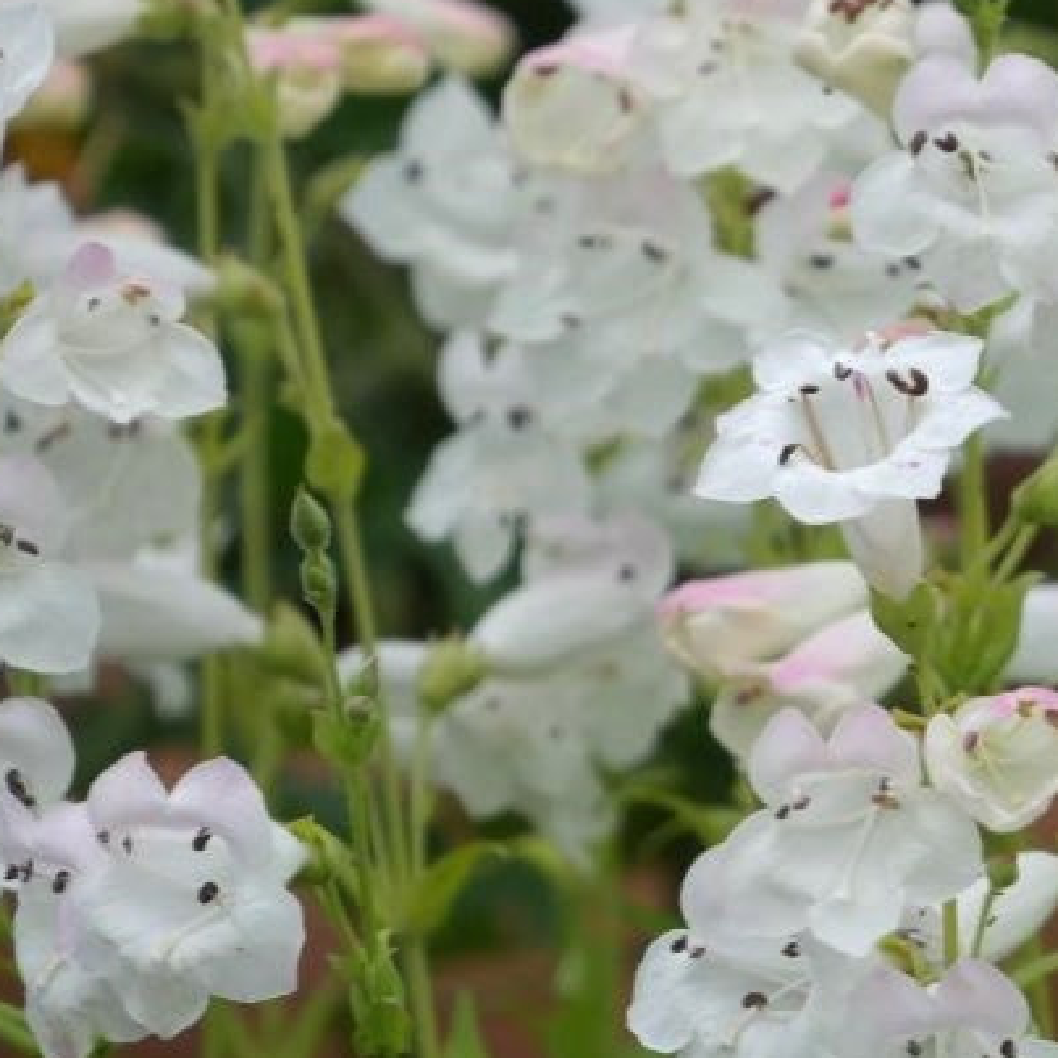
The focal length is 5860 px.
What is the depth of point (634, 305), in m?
0.648
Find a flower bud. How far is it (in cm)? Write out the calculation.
Location: (754, 613)
Edges: (662, 639), (865, 584)
Size in the image = sqrt((865 - 662)**2 + (639 - 584)**2) = 210 px
Actual size ~ 2.1 cm
Distance = focal length * actual size / size in the image = 5860 * 2.1 / 210 = 58.6 cm
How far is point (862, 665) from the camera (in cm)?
57.2
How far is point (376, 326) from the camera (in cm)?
97.8
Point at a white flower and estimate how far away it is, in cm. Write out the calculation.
Location: (851, 439)
Edges: (697, 484), (996, 402)
Size in the image = sqrt((996 - 697)**2 + (484 - 402)**2) = 310 px
Actual size ~ 2.7 cm
Distance = focal length * actual size / size in the image = 5860 * 2.7 / 310 = 51.0 cm
